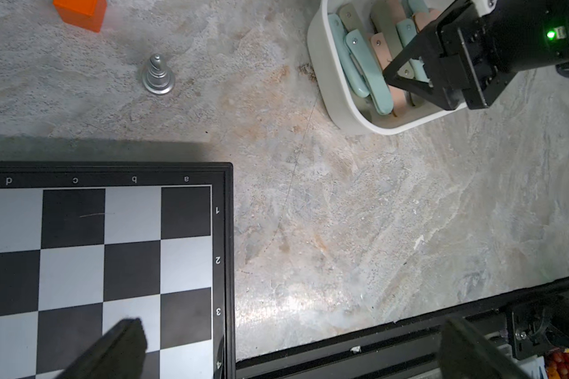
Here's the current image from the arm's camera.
What's the z-distance of the silver pawn seen at (157, 79) from the camera? Use inches.
=> 10.5
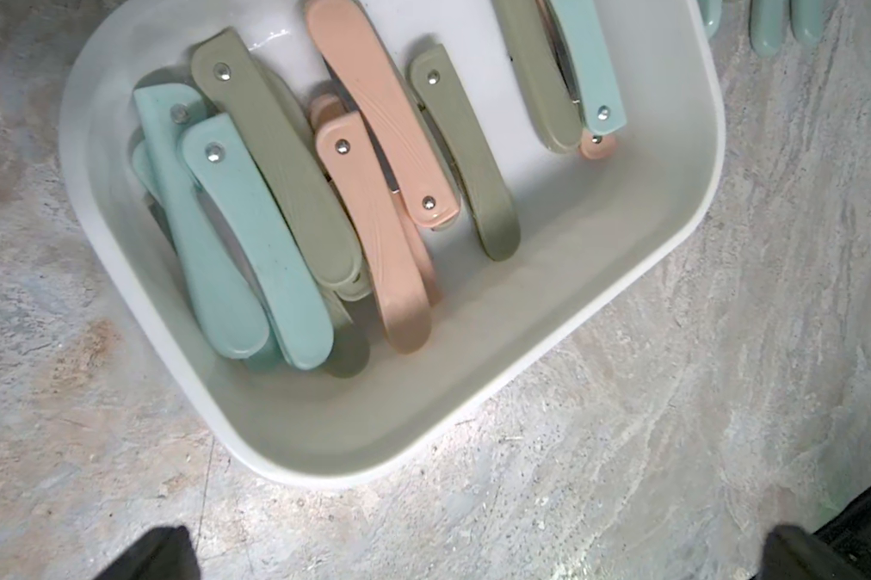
What's the z-distance of the white storage box seen at (311, 428) from the camera? Use inches.
=> 8.6
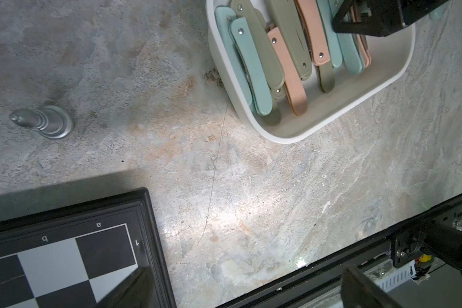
What's the z-distance of the chessboard seen at (51, 260) from the camera? Use inches.
=> 6.4
